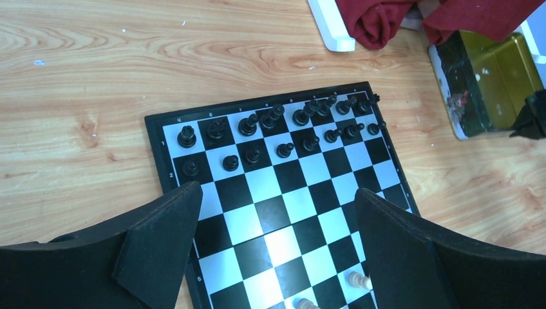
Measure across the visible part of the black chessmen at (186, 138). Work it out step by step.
Real size ≈ 2.1 cm
Edge pixels: (186, 125), (186, 147)
Size in the image = 147 - 125 = 22 px
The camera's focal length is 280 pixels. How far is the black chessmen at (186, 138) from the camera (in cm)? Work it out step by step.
Distance from the camera = focal length · real size / size in the image = 280 · 2.1 / 22 = 26.7 cm
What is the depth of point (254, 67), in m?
0.34
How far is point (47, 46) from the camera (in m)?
0.26
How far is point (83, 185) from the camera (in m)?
0.24
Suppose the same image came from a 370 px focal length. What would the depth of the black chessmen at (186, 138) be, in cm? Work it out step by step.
Distance from the camera = focal length · real size / size in the image = 370 · 2.1 / 22 = 35.3 cm
